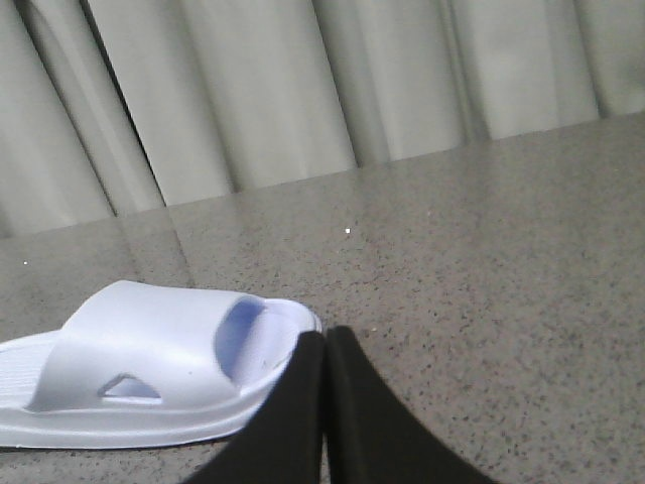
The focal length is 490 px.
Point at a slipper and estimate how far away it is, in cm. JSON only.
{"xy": [151, 367], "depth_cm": 23.4}
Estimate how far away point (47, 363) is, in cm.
23.6
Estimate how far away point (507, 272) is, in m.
0.315
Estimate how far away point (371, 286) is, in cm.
33.8
